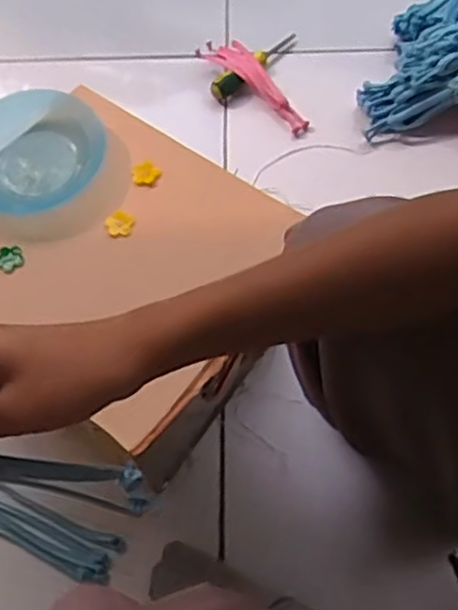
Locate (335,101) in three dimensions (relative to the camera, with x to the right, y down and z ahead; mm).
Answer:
(139, -269, 906)

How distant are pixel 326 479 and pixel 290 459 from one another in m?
0.041

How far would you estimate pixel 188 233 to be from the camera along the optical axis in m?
0.571

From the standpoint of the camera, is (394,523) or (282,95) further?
(282,95)

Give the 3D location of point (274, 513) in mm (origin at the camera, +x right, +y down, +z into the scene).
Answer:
(46, 211, 721)

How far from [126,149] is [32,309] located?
0.162 metres

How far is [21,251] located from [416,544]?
47.2cm

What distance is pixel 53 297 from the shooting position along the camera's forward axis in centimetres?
56.4

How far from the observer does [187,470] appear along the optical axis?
727 millimetres

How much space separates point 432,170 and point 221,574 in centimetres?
54.9

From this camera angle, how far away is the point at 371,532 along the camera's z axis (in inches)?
27.98

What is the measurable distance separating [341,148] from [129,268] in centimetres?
42.3

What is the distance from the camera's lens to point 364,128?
88.8 cm

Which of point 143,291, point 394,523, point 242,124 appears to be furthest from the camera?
point 242,124

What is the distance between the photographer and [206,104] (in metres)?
0.911

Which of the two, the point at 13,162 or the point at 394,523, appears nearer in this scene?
the point at 13,162

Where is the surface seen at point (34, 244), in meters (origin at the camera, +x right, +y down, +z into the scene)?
(-0.161, -0.051, 0.569)

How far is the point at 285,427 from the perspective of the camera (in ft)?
2.393

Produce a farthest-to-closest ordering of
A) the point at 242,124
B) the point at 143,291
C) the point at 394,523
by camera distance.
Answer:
the point at 242,124, the point at 394,523, the point at 143,291

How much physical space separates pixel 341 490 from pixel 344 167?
397 mm

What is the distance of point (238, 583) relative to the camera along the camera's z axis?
2.180ft

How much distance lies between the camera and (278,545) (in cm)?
71.2

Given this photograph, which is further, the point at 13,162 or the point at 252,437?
the point at 252,437
